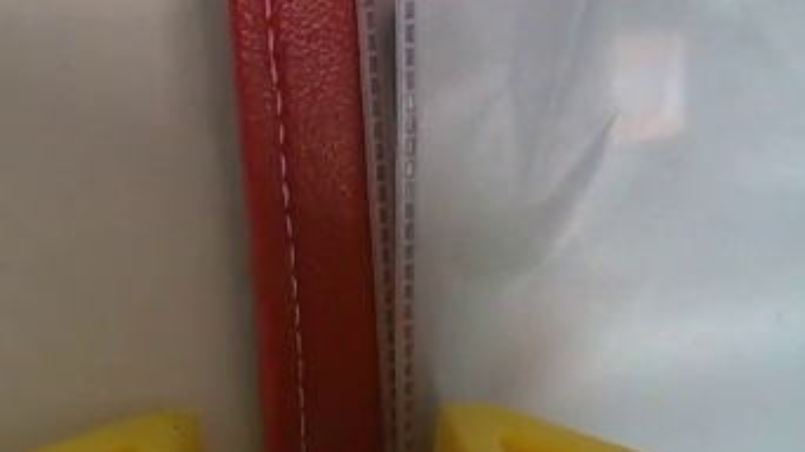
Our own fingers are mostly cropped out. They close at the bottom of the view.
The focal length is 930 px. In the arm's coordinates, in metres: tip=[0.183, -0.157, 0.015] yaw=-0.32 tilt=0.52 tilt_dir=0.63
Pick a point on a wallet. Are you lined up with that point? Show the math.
Wallet: pixel (314, 248)
Where the gripper would land: (317, 449)
Offset right in the image ~ -0.001 m
Offset up in the image ~ 0.021 m
Image right, in the arm's axes = (cos(yaw), sin(yaw)) = (cos(-0.32), sin(-0.32)) = (0.949, -0.315)
Image up, in the arm's axes = (-sin(yaw), cos(yaw)) = (0.315, 0.949)
Move = offset right * image right + offset up * image up = -0.001 * (0.949, -0.315) + 0.021 * (0.315, 0.949) = (0.006, 0.020) m
Goal = tip + move = (0.183, -0.157) + (0.006, 0.020) = (0.189, -0.137) m
Length of the move = sqrt(0.006**2 + 0.020**2) = 0.021 m
Lined up (within 0.02 m)? 0.021 >= 0.02, so no
